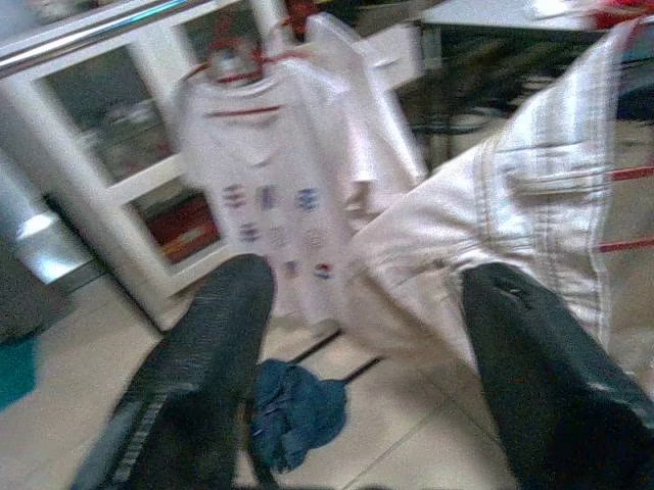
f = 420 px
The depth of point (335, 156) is 68.4 centimeters.
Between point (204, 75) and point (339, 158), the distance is 25.4 centimeters.
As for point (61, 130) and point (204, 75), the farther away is point (61, 130).
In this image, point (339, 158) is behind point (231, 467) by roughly 60.9 centimeters.
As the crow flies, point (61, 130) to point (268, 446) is 92.8 centimeters.
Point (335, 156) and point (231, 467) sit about 63.7 centimeters from each other.
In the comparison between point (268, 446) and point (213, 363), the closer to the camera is point (213, 363).
